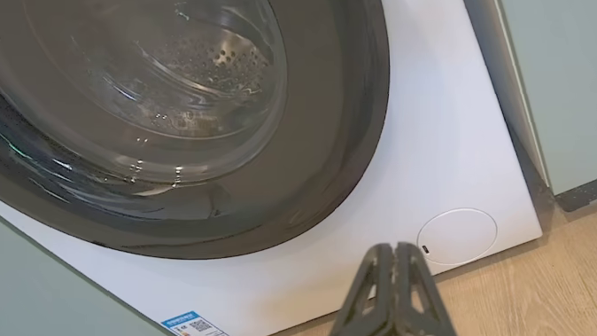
which nearer the surface at (119, 90) vs the surface at (371, 68) = the surface at (371, 68)
dist the surface at (371, 68) to the surface at (549, 320) = 15.4 inches
the surface at (507, 193) distance from lens = 20.2 inches
depth to the surface at (333, 183) = 18.7 inches
range to the surface at (218, 31) = 17.8 inches
the surface at (63, 8) depth from viewpoint = 18.0 inches
